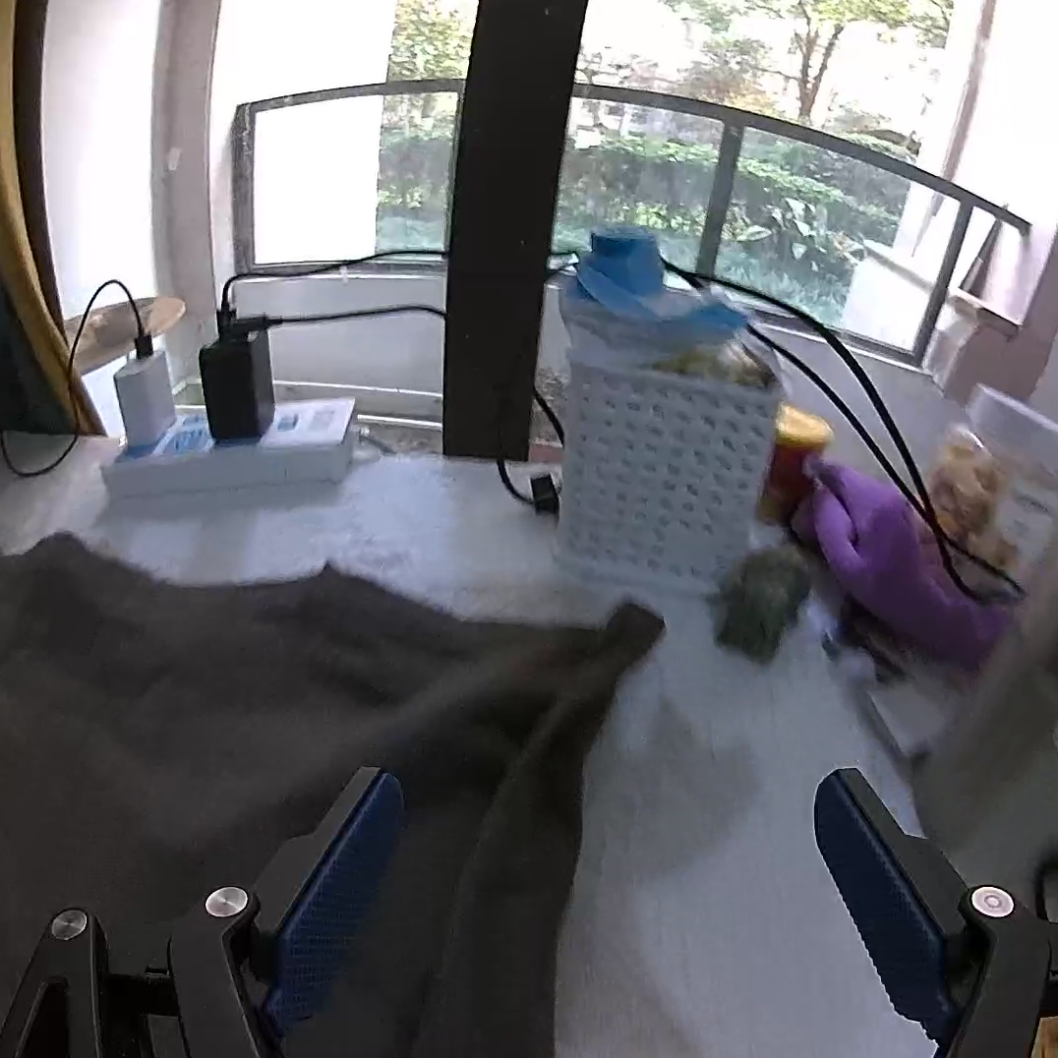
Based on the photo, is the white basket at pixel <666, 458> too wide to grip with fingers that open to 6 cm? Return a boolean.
True
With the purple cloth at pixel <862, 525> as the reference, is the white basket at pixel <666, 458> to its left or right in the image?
Left.
